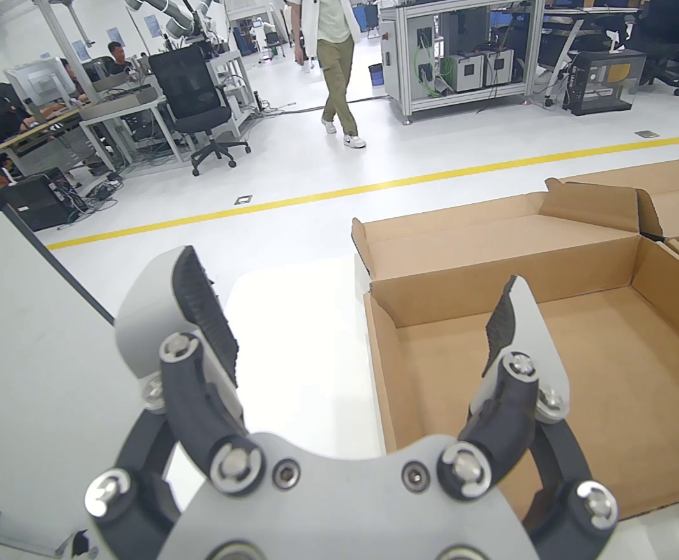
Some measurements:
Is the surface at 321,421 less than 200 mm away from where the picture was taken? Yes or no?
no
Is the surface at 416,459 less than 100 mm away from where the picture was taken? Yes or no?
yes
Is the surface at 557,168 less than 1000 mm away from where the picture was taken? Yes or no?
no
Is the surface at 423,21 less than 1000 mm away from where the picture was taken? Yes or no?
no
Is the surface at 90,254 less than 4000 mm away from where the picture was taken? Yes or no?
yes
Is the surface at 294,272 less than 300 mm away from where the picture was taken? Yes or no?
no
